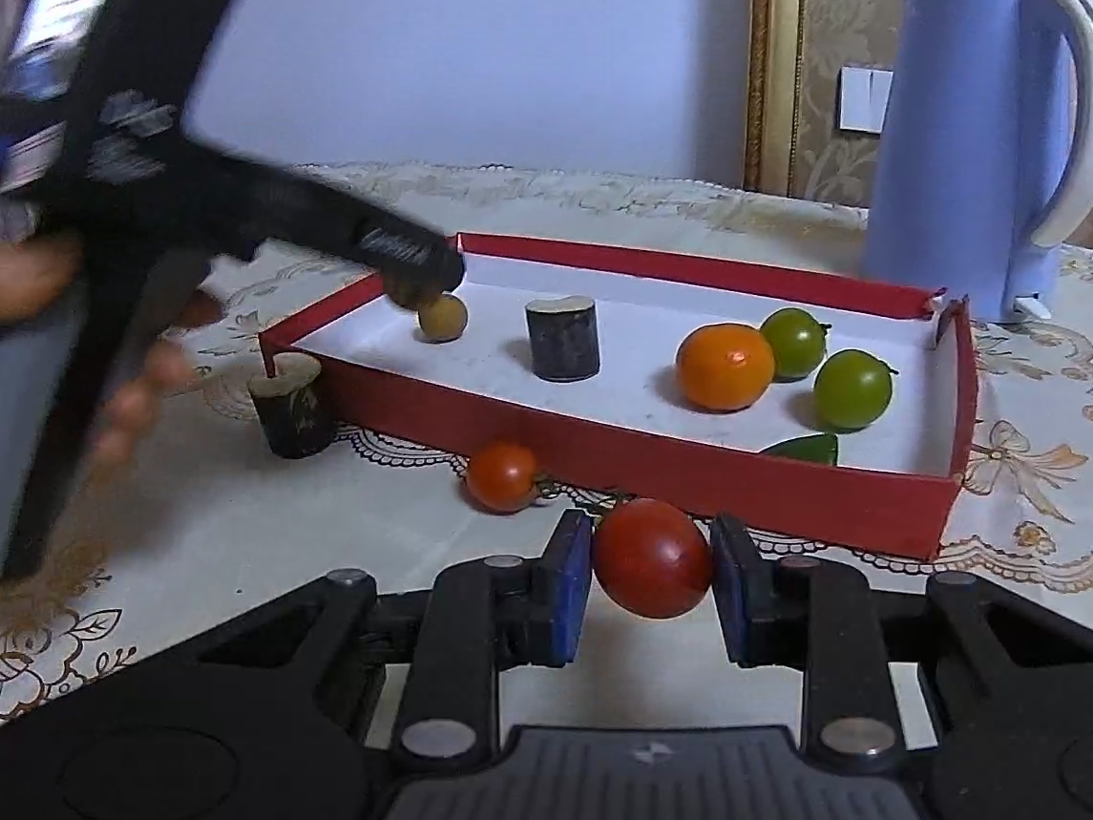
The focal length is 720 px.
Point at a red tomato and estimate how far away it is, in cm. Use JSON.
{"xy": [654, 557], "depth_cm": 12.6}
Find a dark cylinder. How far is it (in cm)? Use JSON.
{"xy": [563, 340], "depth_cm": 33.5}
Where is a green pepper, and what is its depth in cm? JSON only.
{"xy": [807, 450], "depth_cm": 24.4}
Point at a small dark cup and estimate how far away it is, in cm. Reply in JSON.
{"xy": [296, 411], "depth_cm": 27.0}
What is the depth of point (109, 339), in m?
0.127
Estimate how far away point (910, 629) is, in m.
0.087
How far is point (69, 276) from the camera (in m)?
0.120
